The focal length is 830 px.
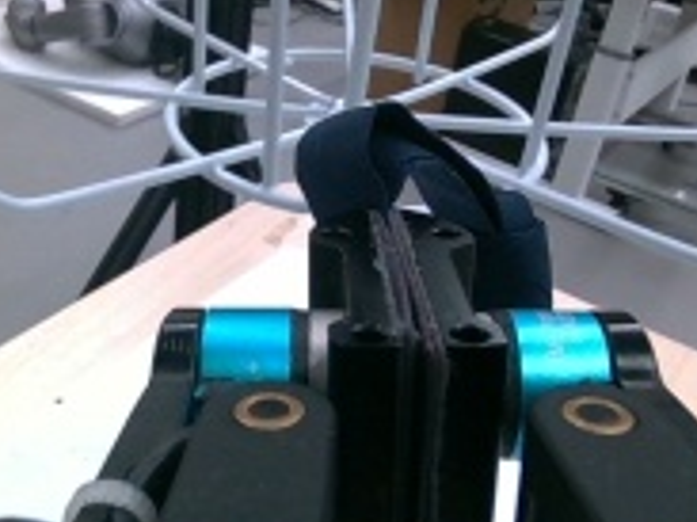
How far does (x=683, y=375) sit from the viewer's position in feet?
1.693

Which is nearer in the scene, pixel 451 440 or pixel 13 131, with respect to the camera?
pixel 451 440

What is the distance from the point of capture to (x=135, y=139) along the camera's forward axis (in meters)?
2.015

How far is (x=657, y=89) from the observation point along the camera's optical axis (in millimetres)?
2185

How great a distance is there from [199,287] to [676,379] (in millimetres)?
296

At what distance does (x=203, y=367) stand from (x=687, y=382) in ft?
1.568

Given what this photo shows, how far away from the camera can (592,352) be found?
0.290ft

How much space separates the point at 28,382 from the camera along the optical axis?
42.4 centimetres

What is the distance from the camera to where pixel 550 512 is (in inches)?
2.80

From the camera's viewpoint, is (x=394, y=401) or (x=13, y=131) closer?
(x=394, y=401)

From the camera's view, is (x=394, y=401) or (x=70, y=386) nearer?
(x=394, y=401)

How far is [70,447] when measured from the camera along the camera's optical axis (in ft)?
1.210

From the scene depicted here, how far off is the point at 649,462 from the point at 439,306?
0.031m

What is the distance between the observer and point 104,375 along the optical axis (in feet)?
1.348

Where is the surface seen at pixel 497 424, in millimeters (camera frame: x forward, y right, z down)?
(85, 15, 17)

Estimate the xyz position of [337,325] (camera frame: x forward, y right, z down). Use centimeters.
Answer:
(8.7, -0.1, 0.7)

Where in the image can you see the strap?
(394, 161)
